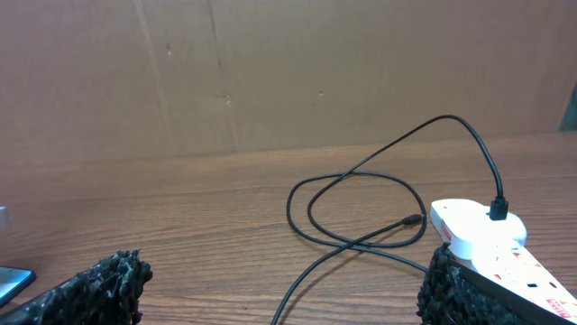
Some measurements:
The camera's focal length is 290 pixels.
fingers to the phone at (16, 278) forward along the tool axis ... 7.4 inches.
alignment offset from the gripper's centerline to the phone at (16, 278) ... Left: 13.0 inches / down: 8.1 inches.
